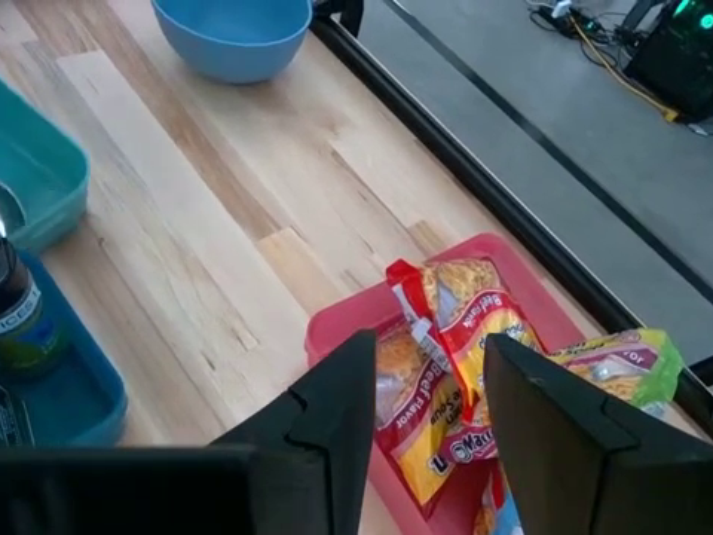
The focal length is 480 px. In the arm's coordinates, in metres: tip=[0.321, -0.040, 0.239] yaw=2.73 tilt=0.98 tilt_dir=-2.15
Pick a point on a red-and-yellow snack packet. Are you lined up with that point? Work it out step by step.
Red-and-yellow snack packet: pixel (435, 385)
Spot straight below the gripper: (306, 512)
Gap right in the image ≈ 0.074 m
Gap up in the image ≈ 0.075 m
Image right, in the arm's axes = (cos(yaw), sin(yaw)) = (cos(2.73), sin(2.73)) = (-0.916, 0.400)
Image up, in the arm's axes = (-sin(yaw), cos(yaw)) = (-0.400, -0.916)
Move = gap right × image right + gap up × image up = 0.074 × (-0.916, 0.400) + 0.075 × (-0.400, -0.916) = (-0.098, -0.039) m
Goal = tip + move = (0.321, -0.040) + (-0.098, -0.039) = (0.223, -0.079) m
Distance to move = √((-0.098)² + (-0.039)²) = 0.105 m
Lined up (within 0.02 m)? 0.105 ≥ 0.02, so no
